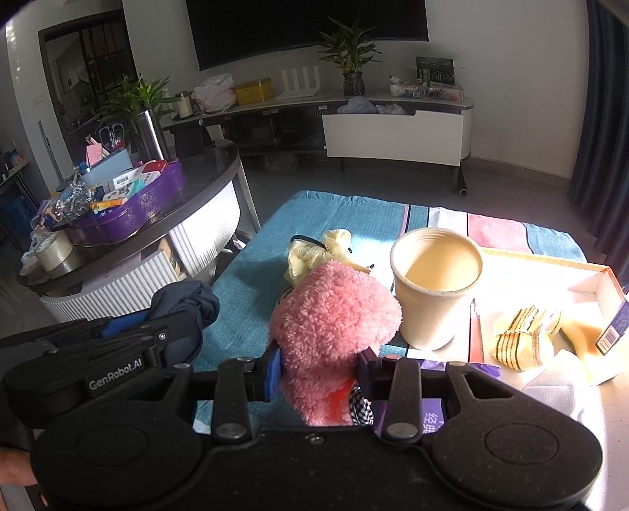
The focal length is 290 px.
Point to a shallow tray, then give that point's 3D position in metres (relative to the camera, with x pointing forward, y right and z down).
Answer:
[547,260], at (0.287, 0.292, -0.020)

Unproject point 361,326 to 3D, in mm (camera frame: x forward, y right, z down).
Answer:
(117, 18, 21)

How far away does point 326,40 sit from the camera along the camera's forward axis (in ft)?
3.331

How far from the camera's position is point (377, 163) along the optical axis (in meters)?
1.525

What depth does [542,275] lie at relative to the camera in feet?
0.973

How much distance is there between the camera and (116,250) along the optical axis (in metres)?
0.432

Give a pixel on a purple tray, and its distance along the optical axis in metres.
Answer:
(134, 212), 0.434 metres

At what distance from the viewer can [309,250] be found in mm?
333

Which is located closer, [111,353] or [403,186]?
[111,353]

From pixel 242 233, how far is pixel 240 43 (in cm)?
120.3

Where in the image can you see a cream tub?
(436, 291)

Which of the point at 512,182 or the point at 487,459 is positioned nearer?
the point at 487,459

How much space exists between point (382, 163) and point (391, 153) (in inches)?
16.67

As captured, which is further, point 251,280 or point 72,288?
point 72,288

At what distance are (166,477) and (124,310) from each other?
590 mm

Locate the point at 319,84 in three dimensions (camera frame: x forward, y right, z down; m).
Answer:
(1.328, 0.019, -1.022)

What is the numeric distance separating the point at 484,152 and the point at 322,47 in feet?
3.380

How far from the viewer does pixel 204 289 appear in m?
0.211

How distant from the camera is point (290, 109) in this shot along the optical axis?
125.9 cm

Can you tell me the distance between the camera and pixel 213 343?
322 mm

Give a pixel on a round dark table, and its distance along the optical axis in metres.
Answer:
(212,177), 0.587 metres

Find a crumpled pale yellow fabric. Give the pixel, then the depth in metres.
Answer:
(315,252), 0.331 metres

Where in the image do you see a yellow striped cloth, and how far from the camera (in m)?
[519, 342], 0.222 m
